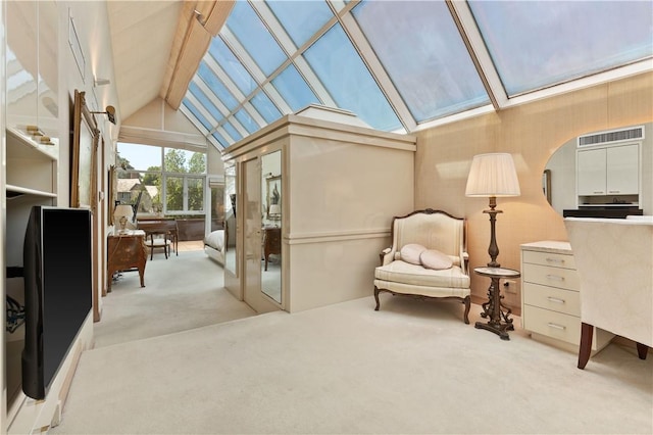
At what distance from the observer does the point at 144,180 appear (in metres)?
8.78

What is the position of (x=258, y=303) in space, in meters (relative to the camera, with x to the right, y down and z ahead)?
(-0.81, 1.02, 3.65)

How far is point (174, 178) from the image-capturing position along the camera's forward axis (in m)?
9.23

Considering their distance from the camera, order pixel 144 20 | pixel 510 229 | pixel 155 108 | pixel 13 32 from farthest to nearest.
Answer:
1. pixel 155 108
2. pixel 144 20
3. pixel 510 229
4. pixel 13 32

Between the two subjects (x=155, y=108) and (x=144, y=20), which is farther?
(x=155, y=108)

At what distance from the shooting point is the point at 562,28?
2.51 m

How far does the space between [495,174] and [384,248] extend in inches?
60.9

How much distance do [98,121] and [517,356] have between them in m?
4.73

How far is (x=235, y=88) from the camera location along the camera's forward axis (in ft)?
20.9

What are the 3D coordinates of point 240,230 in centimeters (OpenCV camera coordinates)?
(-116, 17, 414)

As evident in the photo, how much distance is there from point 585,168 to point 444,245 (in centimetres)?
144

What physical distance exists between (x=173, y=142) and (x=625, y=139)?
9557 mm

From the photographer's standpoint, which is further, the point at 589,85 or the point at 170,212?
the point at 170,212

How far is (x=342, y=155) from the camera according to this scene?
11.2 ft

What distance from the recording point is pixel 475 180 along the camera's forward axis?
9.20 ft

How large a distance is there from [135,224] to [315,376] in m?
6.73

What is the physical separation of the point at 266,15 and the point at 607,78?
3910 mm

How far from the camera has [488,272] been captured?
267 centimetres

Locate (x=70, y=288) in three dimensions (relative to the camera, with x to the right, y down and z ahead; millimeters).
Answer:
(-1072, 297, 1288)

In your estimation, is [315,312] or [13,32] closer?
[13,32]

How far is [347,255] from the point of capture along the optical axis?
3.49 metres

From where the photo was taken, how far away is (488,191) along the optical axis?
2.70 meters

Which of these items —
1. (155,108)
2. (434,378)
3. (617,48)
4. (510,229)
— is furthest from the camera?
(155,108)
